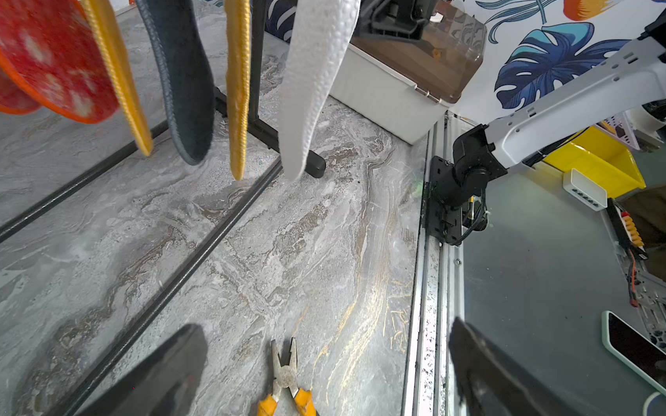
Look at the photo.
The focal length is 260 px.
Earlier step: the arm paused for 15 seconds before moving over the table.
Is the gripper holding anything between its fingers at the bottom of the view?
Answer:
No, it's holding nothing
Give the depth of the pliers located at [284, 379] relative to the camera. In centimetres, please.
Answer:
approximately 31.1cm
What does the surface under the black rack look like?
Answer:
It is a grey, marble-patterned surface with swirling veins.
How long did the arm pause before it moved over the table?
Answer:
It paused for 15 seconds.
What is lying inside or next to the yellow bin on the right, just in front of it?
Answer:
A small white box
